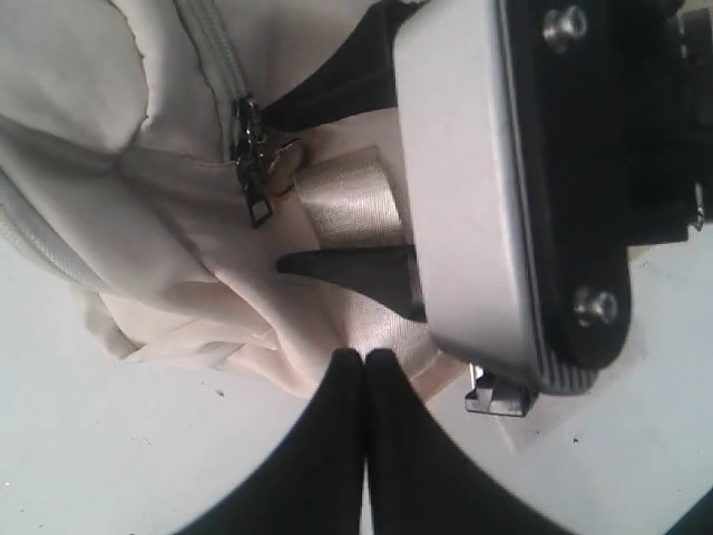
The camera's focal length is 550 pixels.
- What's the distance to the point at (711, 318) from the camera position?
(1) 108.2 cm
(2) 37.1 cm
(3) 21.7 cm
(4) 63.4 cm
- (2) 37.1 cm
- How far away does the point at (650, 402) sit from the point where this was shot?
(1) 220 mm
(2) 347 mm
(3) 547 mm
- (2) 347 mm
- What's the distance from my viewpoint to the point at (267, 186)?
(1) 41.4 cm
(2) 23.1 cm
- (2) 23.1 cm
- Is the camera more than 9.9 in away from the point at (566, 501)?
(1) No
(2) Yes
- (2) Yes
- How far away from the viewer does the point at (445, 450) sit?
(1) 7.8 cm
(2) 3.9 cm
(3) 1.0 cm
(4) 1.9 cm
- (1) 7.8 cm
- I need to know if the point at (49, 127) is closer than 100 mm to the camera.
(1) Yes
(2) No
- (2) No
